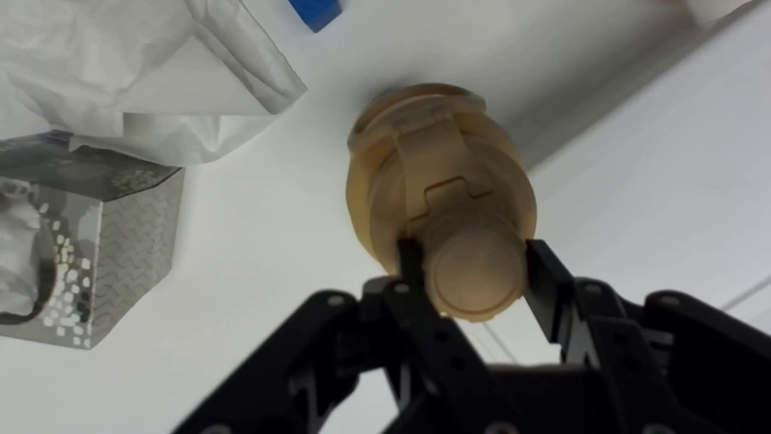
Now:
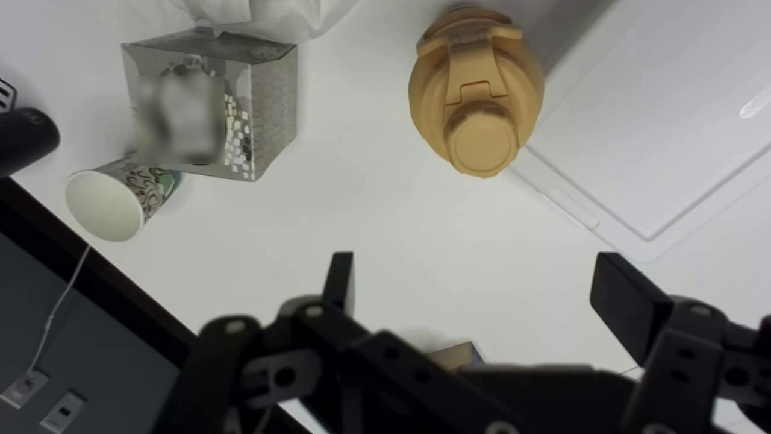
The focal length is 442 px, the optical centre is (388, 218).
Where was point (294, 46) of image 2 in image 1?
[179, 169]
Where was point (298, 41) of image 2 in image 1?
[186, 163]
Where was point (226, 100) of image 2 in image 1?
[60, 243]
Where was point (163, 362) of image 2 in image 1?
out of view
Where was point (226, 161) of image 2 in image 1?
[49, 322]
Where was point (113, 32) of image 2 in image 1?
out of view
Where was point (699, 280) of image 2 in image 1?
out of view
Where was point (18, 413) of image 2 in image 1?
out of view
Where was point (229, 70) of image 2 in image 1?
[71, 205]
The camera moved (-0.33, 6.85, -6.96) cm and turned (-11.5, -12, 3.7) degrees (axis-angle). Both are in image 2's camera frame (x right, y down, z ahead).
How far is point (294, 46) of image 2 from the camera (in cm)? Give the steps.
Match in image 1: (179, 169)
Lens distortion: small
Corrected for the turn = (179, 169) rotated by (11.5, 12, -3.7) degrees = (273, 93)
Shift in y = 93 - 46 = 47 px
Pixels from centre = 93 - 218 = -125 px
Depth = (focal length × move down - pixels from centre × move ahead) / shift = (442 × 6.85 - (-125) × (-6.96)) / 47 = (3027.7 - 870) / 47 = 2157.7 / 47 = 45.9 cm
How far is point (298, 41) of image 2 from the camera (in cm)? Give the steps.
Match in image 1: (186, 163)
Lens distortion: small
Corrected for the turn = (186, 163) rotated by (11.5, 12, -3.7) degrees = (278, 87)
Shift in y = 87 - 41 = 46 px
Pixels from centre = 87 - 218 = -131 px
Depth = (focal length × move down - pixels from centre × move ahead) / shift = (442 × 6.85 - (-131) × (-6.96)) / 46 = (3027.7 - 911.76) / 46 = 2115.94 / 46 = 46.0 cm
